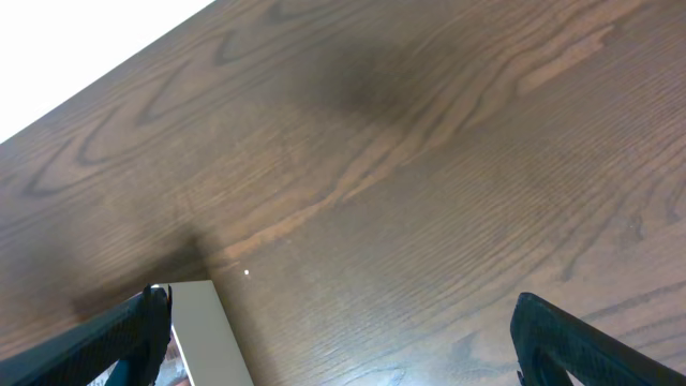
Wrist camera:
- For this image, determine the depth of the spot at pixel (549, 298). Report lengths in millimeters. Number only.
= 329
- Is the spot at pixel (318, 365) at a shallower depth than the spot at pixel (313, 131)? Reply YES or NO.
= YES.
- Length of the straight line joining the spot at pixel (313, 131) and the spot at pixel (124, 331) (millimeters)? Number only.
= 355
